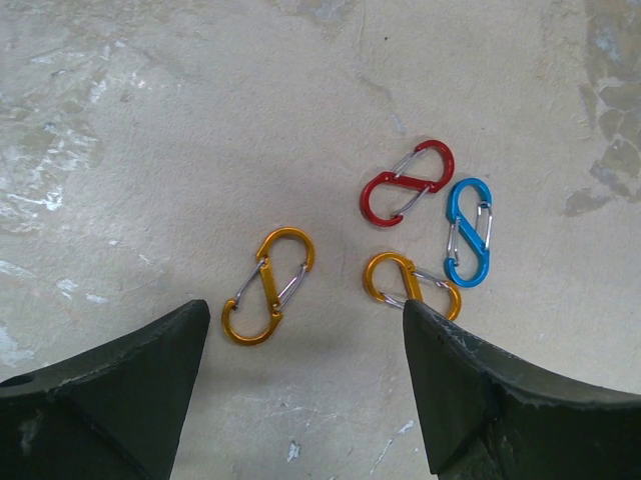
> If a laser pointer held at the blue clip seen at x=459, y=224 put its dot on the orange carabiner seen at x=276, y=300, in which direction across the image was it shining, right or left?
Left
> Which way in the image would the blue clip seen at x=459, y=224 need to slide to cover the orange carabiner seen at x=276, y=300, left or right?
Left
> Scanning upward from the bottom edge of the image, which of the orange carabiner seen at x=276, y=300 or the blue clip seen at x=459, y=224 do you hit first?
The orange carabiner
